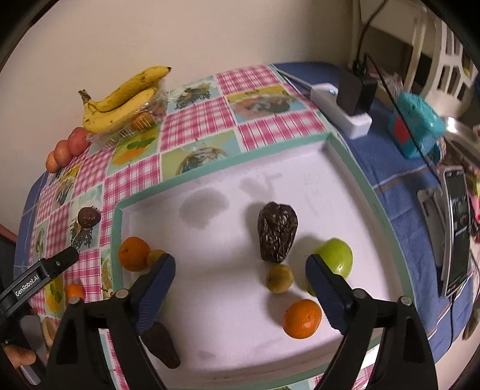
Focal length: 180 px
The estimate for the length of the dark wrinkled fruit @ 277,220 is 0.051 metres.
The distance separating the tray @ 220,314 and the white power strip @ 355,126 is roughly 0.284 metres.
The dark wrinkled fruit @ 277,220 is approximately 0.034 metres in width.
